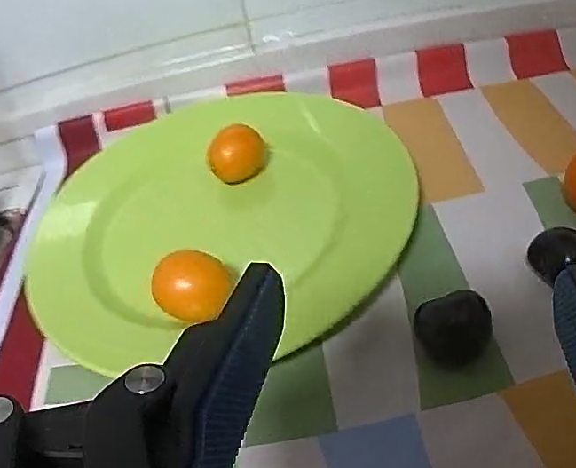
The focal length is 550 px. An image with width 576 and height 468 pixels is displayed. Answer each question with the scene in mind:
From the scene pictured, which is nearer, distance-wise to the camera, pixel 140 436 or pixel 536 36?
pixel 140 436

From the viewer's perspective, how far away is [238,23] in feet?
1.20

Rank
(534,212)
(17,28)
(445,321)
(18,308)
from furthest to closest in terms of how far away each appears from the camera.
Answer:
(17,28), (18,308), (534,212), (445,321)

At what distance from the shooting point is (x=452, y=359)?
0.20 meters

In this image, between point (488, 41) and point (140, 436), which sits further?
point (488, 41)

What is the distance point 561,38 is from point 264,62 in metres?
0.23

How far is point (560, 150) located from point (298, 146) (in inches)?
6.19

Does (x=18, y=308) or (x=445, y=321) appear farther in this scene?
(x=18, y=308)

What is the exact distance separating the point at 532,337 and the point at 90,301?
20.6cm

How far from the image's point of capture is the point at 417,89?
14.34 inches

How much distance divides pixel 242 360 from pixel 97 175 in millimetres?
273

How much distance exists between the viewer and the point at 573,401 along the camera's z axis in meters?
0.18

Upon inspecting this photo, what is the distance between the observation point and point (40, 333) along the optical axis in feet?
0.89

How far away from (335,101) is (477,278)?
155 millimetres

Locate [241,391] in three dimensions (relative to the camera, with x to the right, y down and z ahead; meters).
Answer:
(-0.009, 0.029, 0.097)

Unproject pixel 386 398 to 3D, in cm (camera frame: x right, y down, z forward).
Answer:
(3.5, 6.5, 20.4)

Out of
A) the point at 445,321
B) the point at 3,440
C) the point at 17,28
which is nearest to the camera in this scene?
the point at 3,440

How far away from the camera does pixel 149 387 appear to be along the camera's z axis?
8.5 centimetres

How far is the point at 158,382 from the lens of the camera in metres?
0.09

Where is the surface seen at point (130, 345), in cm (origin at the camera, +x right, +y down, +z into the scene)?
(-7.1, 5.1, 23.4)

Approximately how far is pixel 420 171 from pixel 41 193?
27.1 cm

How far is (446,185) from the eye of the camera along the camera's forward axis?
287 millimetres

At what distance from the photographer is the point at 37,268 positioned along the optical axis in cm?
28.0
